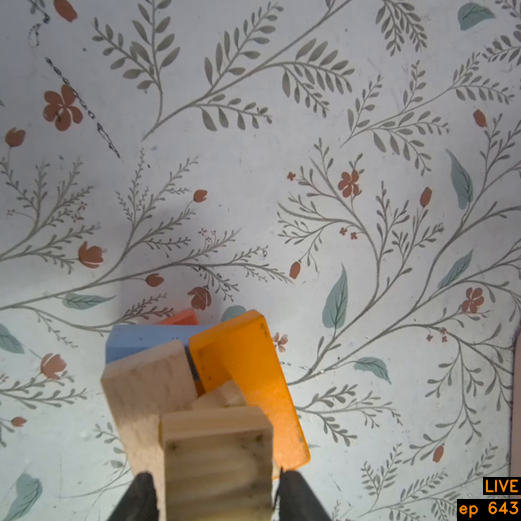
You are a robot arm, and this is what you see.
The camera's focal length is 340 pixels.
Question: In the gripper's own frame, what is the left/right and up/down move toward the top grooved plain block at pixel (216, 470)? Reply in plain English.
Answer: The end effector points straight at the top grooved plain block at pixel (216, 470) after shifting 0.0 in to the left and 0.4 in up.

